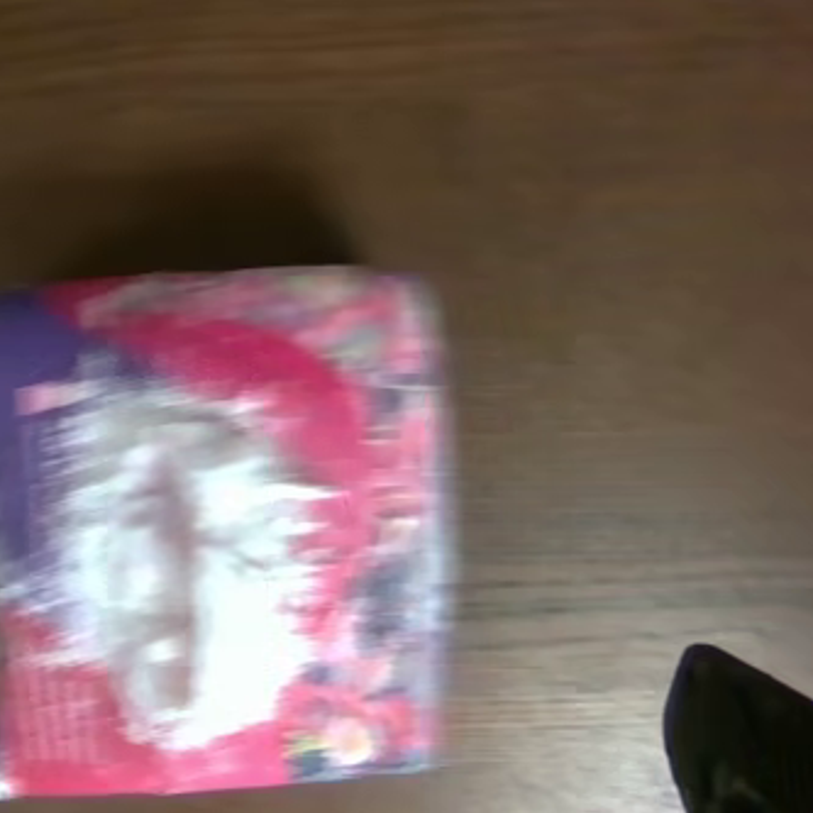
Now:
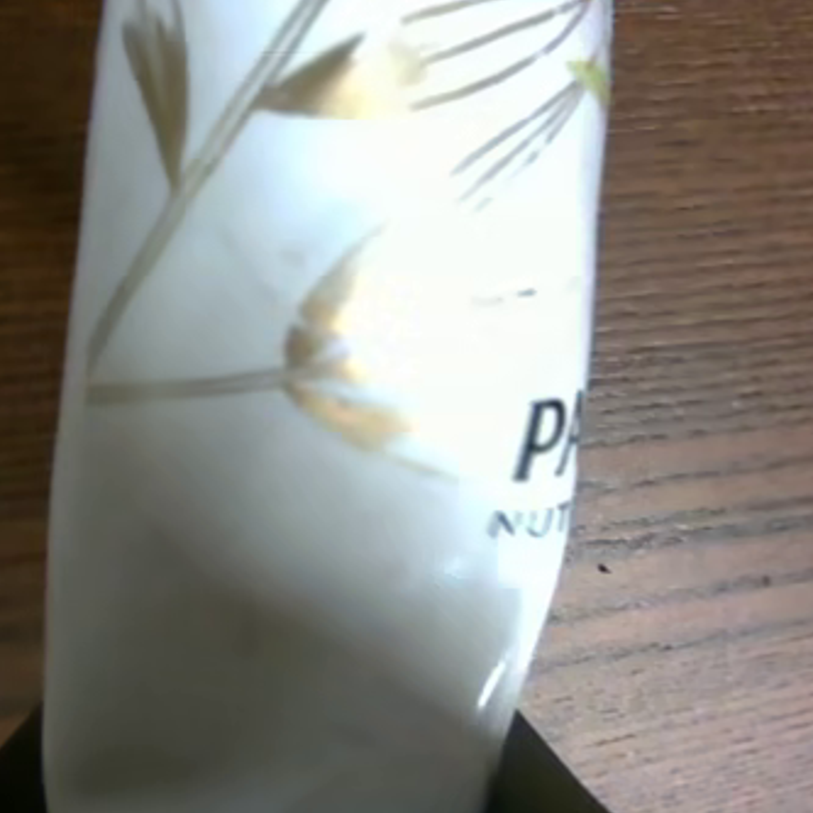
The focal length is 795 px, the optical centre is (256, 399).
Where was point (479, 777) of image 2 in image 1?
on the gripper
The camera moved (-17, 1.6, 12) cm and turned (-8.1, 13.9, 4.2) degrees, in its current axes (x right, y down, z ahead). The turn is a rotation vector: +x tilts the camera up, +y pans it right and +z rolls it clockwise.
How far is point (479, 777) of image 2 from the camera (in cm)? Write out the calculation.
In image 1: it moves with the camera, so can't triangulate
Estimated depth ≈ 6.7 cm
